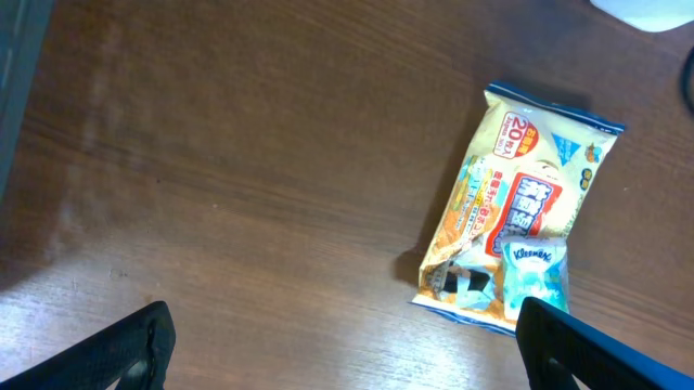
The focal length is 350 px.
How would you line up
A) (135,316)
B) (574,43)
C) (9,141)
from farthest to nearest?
(574,43)
(9,141)
(135,316)

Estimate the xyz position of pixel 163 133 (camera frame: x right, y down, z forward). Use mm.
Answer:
(-159, -53, 300)

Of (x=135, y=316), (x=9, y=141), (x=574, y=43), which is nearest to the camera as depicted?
(x=135, y=316)

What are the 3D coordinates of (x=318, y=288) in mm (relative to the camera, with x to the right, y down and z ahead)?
(-29, 90, 342)

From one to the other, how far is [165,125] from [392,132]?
199 millimetres

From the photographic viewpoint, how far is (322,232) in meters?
0.333

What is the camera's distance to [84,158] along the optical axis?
294mm

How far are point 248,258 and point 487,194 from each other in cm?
23.0

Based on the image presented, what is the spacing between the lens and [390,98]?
322 millimetres

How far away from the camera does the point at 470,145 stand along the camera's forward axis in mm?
331

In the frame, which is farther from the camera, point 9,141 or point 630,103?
point 630,103

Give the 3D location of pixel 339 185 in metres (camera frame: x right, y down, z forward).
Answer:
(-0.008, -0.009, 0.328)

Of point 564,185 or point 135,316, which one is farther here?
point 564,185

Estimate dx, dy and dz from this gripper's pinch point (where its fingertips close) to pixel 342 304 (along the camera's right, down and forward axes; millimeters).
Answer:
(-5, 74, 253)

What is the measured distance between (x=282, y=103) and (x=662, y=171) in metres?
0.404

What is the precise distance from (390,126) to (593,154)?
0.187 metres

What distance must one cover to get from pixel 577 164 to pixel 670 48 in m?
0.171

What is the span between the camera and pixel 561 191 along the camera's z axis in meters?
0.324

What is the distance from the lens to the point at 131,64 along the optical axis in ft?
0.945

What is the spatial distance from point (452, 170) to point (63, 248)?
14.12 inches

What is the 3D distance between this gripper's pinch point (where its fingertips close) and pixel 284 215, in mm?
238

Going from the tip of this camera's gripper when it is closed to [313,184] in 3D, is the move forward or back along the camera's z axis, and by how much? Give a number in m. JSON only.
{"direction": "forward", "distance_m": 0.230}

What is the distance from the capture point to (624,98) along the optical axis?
354 millimetres

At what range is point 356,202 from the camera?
1.092 ft

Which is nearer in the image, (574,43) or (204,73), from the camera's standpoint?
(204,73)

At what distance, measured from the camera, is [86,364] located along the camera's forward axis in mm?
67

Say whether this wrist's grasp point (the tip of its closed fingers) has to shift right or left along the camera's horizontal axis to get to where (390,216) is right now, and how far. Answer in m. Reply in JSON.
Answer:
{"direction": "right", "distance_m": 0.042}
